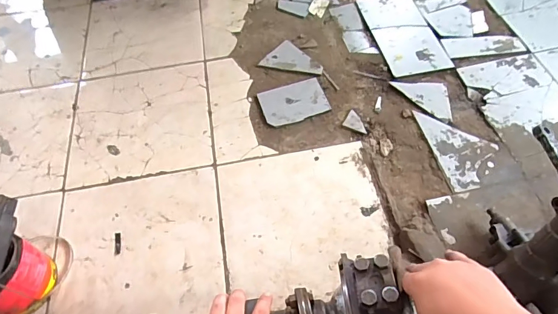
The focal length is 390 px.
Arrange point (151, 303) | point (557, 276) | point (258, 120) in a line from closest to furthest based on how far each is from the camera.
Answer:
point (557, 276) < point (151, 303) < point (258, 120)

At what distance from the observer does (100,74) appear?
3.860ft

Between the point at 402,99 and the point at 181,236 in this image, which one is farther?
the point at 402,99

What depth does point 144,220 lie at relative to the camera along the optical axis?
3.143ft

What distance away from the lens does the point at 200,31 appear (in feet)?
4.061

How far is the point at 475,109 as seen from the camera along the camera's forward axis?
1064 mm

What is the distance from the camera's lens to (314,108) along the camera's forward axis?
1088mm

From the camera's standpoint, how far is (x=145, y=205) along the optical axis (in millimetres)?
979

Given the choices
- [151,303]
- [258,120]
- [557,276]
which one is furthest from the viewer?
[258,120]

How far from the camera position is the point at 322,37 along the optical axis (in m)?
1.223

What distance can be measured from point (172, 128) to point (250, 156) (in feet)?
0.780

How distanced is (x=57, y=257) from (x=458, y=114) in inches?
41.97

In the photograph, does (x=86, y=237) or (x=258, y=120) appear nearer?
(x=86, y=237)

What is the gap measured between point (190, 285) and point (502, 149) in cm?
82.7

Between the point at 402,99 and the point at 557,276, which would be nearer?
the point at 557,276

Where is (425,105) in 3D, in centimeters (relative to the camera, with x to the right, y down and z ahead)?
(39.7, -13.8, 106.3)

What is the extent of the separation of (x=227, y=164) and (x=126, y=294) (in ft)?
1.250

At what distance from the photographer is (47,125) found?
1.094 m

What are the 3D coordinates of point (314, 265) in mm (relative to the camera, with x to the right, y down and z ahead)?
(80, 245, 885)

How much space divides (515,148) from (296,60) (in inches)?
24.76

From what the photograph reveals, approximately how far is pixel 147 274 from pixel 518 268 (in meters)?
0.762

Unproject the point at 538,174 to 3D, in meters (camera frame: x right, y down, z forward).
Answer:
(0.617, 0.042, 0.935)

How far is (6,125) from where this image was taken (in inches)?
43.01
